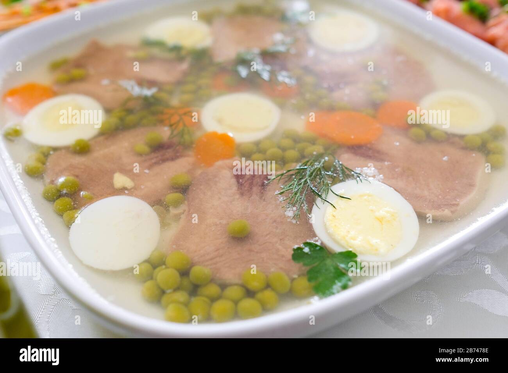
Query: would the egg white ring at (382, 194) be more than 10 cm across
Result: no
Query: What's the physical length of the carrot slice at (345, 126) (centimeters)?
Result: 3.5 cm
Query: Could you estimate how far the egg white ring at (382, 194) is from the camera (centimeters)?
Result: 25.7 cm
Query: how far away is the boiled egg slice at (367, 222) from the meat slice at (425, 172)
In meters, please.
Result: 0.046 m
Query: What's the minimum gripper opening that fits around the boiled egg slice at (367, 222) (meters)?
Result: 0.041 m
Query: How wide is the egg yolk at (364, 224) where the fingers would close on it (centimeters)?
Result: 3.0 cm
